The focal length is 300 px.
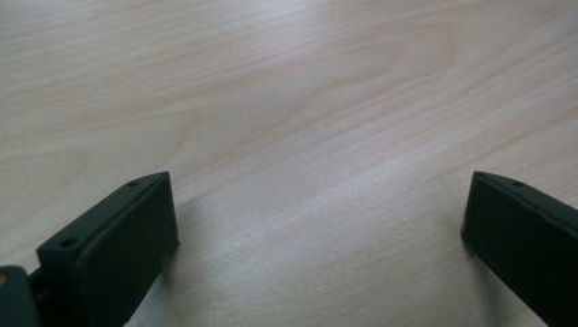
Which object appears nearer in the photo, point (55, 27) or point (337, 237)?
point (337, 237)

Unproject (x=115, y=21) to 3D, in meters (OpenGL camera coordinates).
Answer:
(-0.091, 0.075, -0.154)

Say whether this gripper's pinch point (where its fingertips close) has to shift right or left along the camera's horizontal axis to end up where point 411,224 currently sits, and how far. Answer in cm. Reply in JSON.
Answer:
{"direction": "right", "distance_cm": 3.8}

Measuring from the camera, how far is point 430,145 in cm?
13.1

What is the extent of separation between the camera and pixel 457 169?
12.6 centimetres

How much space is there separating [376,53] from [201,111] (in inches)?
3.66

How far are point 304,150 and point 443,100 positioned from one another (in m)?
0.073

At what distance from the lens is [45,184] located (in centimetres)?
11.8

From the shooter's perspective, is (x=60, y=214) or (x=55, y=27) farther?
(x=55, y=27)

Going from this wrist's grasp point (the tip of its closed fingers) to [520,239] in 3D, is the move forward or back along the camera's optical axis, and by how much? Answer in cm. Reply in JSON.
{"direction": "back", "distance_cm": 4.2}

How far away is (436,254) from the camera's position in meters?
0.112

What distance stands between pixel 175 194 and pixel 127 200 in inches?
1.91

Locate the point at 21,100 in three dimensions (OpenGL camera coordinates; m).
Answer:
(-0.122, 0.029, -0.134)

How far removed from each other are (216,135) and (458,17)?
0.492 feet

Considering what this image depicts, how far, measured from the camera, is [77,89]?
13.7cm

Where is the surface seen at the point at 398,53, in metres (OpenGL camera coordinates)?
(0.057, 0.056, -0.152)

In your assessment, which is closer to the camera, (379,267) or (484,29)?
(379,267)

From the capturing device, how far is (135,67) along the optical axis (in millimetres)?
143

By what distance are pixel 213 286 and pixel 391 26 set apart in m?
0.155

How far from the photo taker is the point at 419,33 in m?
0.159

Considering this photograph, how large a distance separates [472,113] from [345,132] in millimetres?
62

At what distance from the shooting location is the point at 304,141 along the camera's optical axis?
0.129 m

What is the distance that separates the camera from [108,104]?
0.134m

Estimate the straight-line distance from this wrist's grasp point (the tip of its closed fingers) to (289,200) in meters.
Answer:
0.014

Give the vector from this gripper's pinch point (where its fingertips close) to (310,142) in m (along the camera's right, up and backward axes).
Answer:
(-0.001, 0.016, -0.017)
